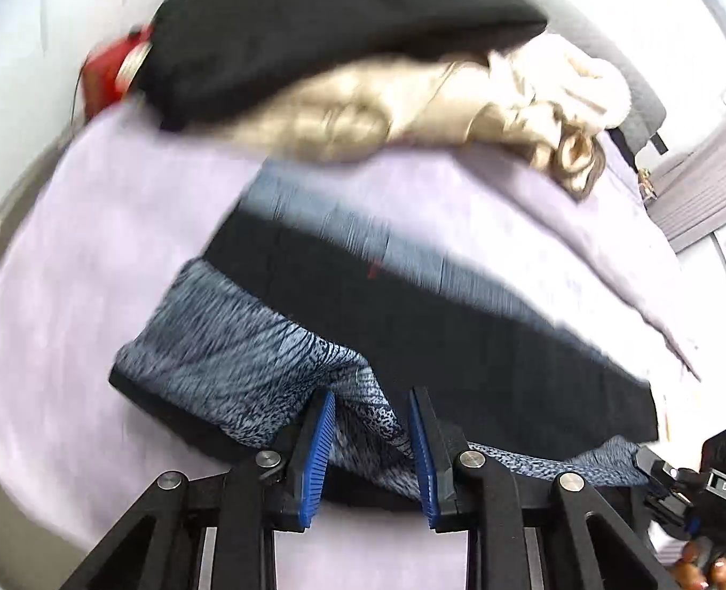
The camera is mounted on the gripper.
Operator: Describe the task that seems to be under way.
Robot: Robot grippers seem to be folding or arranging a dark garment on a pale, cloth-covered surface.
Operator: Let me know the depth of the black garment at (314, 26). [millimeters]
Robot: Approximately 205 mm.
Operator: Looking at this photo, what's the depth of point (596, 410) in millimeters?
Robot: 340 mm, roughly.
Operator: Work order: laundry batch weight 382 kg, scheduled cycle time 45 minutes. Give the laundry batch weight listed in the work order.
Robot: The laundry batch weight is listed as 382 kg.
Operator: Am I right that the beige garment at (420, 107) is closer to the camera than the lilac blanket at (101, 245), or not? (Y/N)
Robot: N.
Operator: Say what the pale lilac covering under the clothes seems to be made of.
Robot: It seems to be made of soft fabric.
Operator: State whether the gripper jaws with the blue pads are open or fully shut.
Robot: The jaws with the blue pads are open, with a gap between them.
